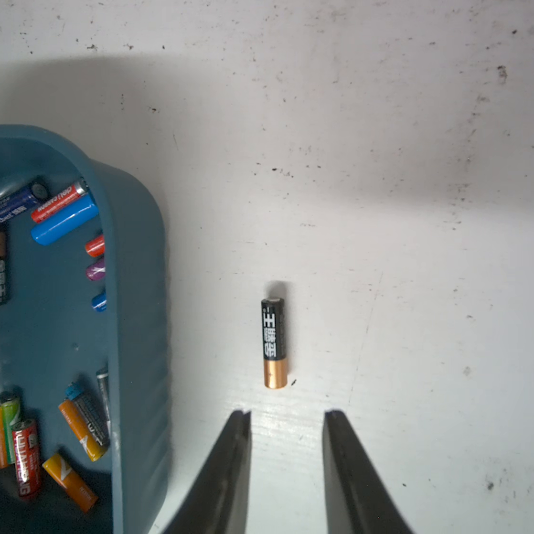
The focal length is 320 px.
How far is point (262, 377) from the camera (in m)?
0.200
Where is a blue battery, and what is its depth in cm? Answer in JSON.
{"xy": [12, 204], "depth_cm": 20.7}
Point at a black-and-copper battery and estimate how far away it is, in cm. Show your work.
Position in the image: (273, 305)
Opposite edges: (272, 297), (276, 388)
Span in the image = √((276 − 272)² + (388 − 297)²) = 91 px
Physical span ≈ 5.0 cm
Distance = focal length × physical span / span in the image = 320 × 5.0 / 91 = 17.6 cm
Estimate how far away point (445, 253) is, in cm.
17.8
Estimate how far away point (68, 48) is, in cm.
20.9
